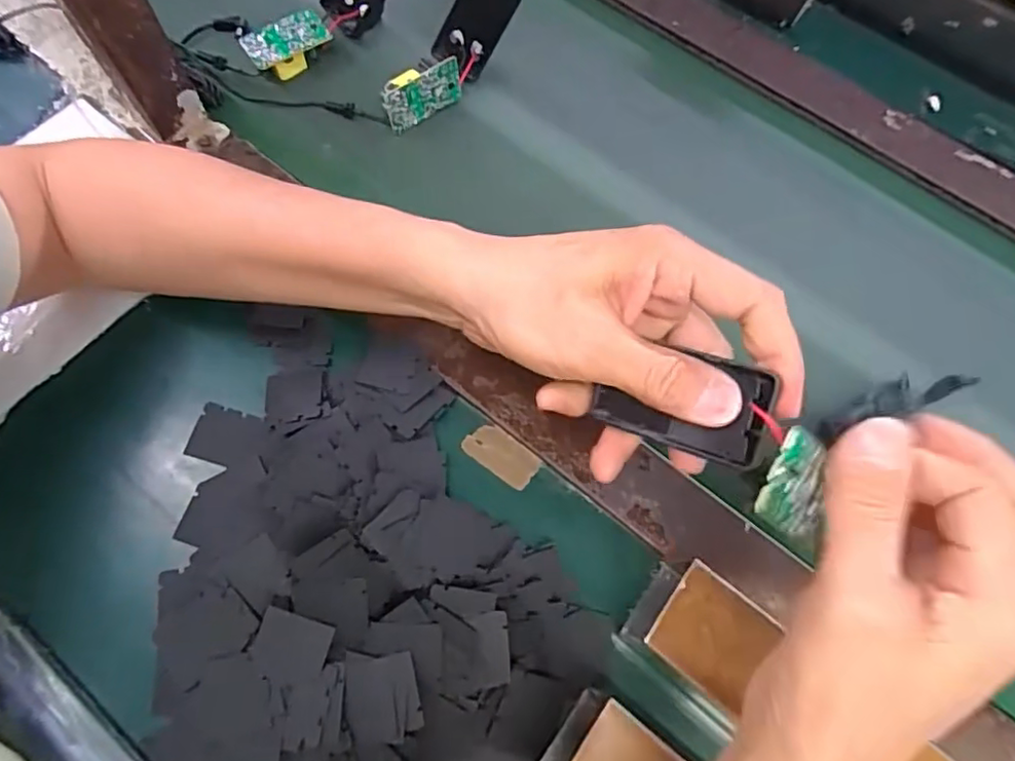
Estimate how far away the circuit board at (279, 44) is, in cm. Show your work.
Endpoints: (248, 58), (329, 20)
Real size ≈ 7.0 cm
Size in pixels = √((329 − 248)² + (58 − 20)²) = 89 px
Focal length ≈ 620 px
Distance from the camera = focal length × real size ÷ size in pixels = 620 × 7.0 ÷ 89 = 48.8 cm
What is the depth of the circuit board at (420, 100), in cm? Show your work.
Endpoints: (383, 111), (459, 69)
Real size ≈ 6.5 cm
Size in pixels = √((459 − 383)² + (111 − 69)²) = 87 px
Distance from the camera = focal length × real size ÷ size in pixels = 620 × 6.5 ÷ 87 = 46.3 cm
